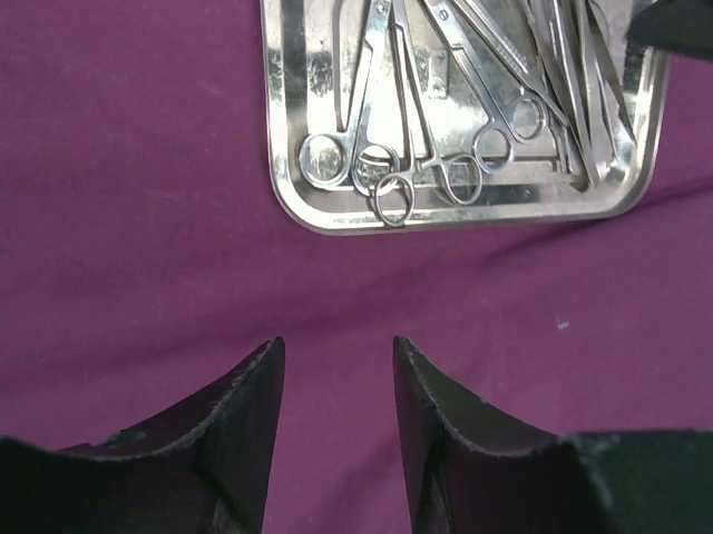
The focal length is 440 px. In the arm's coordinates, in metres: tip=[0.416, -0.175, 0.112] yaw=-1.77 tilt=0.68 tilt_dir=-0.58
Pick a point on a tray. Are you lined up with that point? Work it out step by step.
Tray: pixel (305, 32)
Where the gripper would land if lowered straight down: (297, 279)
Error right in the picture: about 0.007 m
Error up in the picture: about 0.122 m
Picture right, in the arm's axes = (cos(yaw), sin(yaw)) = (cos(-1.77), sin(-1.77)) = (-0.198, -0.980)
Picture up, in the arm's axes = (-sin(yaw), cos(yaw)) = (0.980, -0.198)
Move = error right * picture right + error up * picture up = 0.007 * (-0.198, -0.980) + 0.122 * (0.980, -0.198) = (0.118, -0.031) m
Target = tip + move = (0.416, -0.175) + (0.118, -0.031) = (0.534, -0.206) m
Distance to move = sqrt(0.118^2 + (-0.031)^2) = 0.122 m
Lined up (within 0.02 m)? 0.122 >= 0.02, so no
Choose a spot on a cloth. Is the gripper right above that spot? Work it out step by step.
Cloth: pixel (154, 260)
Where the gripper would land if lowered straight down: (297, 279)
Error right in the picture: about -0.069 m
Error up in the picture: about 0.014 m
Picture right, in the arm's axes = (cos(yaw), sin(yaw)) = (cos(-1.77), sin(-1.77)) = (-0.198, -0.980)
Picture up, in the arm's axes = (-sin(yaw), cos(yaw)) = (0.980, -0.198)
Move = error right * picture right + error up * picture up = -0.069 * (-0.198, -0.980) + 0.014 * (0.980, -0.198) = (0.027, 0.065) m
Target = tip + move = (0.416, -0.175) + (0.027, 0.065) = (0.443, -0.110) m
Distance to move = sqrt(0.027^2 + 0.065^2) = 0.070 m
Lined up (within 0.02 m)? 0.070 >= 0.02, so no
